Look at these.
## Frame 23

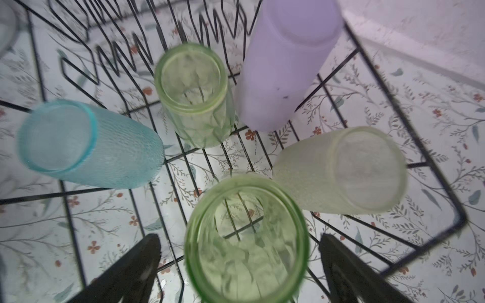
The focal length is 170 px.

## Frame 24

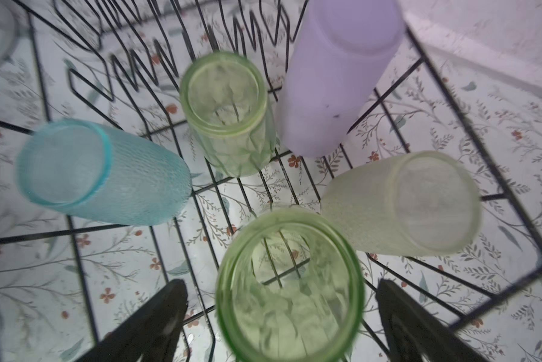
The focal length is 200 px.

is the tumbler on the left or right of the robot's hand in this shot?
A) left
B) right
A
